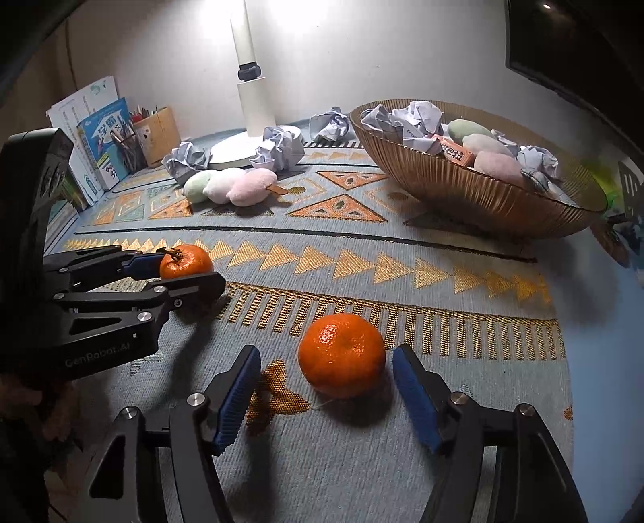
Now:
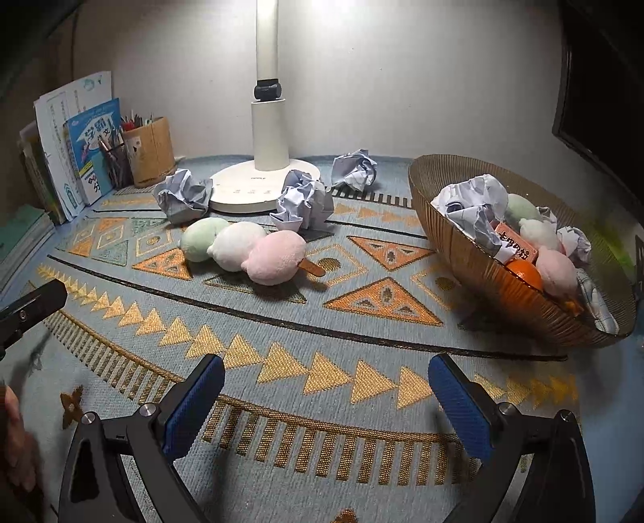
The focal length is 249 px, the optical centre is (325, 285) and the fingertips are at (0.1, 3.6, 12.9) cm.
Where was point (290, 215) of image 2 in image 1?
[265, 158]
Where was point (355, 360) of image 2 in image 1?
[303, 246]
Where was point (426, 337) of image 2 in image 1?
[369, 230]
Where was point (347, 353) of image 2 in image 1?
[298, 242]
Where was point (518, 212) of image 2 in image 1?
[461, 131]
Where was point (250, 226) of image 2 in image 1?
[235, 170]
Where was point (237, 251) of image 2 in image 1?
[224, 186]
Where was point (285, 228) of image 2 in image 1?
[260, 167]
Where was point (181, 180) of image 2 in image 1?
[185, 150]
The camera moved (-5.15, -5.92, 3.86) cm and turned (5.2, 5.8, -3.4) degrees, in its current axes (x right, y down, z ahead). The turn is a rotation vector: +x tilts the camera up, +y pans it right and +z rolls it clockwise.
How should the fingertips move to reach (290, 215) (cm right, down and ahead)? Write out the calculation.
Match in image 1: (265, 158)
Lens distortion: too large to triangulate
Depth by eye ≈ 20.3 cm
Right of the camera ≈ -2.9 cm
Down from the camera ≈ -5.9 cm
Offset = (right, down, depth) - fingertips = (-2.9, -5.9, 20.3) - (0.1, 3.6, 12.9) = (-3.0, -9.5, 7.4) cm
Would closing now pinch that exact spot? no
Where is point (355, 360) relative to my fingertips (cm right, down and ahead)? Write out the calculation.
Match in image 1: (303, 246)
Lens distortion: small
With the camera's turn undone = (303, 246) rotated by (-5.2, -5.8, 3.4) degrees = (279, 267)
Shift in y = 267 - 360 = -93 px
Pixels from centre = 267 - 285 = -18 px
Depth = (focal length * move down - pixels from centre * move ahead) / shift = (249 * (-5.92) - (-18) * 3.86) / (-93) = (-1474.08 - (-69.48)) / (-93) = -1404.6 / (-93) = 15.1 cm
Right of the camera ≈ 1.9 cm
Down from the camera ≈ 4.7 cm
Offset = (right, down, depth) - fingertips = (1.9, 4.7, 15.1) - (0.1, 3.6, 12.9) = (1.8, 1.1, 2.2) cm
Would closing now pinch that exact spot? no
